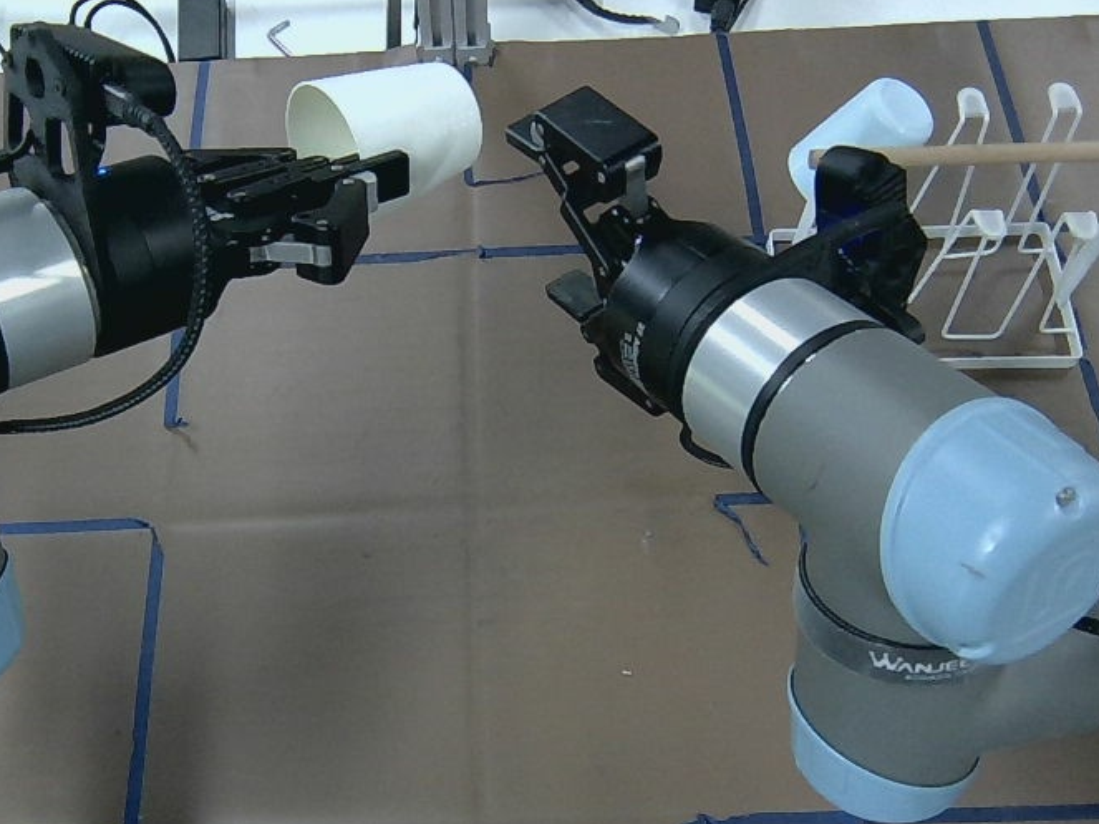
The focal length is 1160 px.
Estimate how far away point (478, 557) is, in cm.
86.9
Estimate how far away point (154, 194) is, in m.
0.476
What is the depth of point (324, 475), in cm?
90.4
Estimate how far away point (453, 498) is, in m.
0.890
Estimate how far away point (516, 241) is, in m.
0.985
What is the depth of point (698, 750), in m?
0.800
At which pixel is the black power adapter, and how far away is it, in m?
(206, 14), 1.216 m
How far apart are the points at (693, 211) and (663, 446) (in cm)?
22.9
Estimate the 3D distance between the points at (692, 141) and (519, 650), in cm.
49.5
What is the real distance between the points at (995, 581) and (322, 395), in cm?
66.0
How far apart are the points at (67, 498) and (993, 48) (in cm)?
90.0
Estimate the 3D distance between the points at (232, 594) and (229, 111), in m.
0.476
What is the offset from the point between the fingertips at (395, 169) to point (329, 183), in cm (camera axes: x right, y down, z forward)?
-2.9, 2.0, -4.4
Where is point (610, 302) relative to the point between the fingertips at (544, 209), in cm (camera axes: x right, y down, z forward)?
1.9, 6.8, -10.4
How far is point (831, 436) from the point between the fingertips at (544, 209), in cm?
25.2
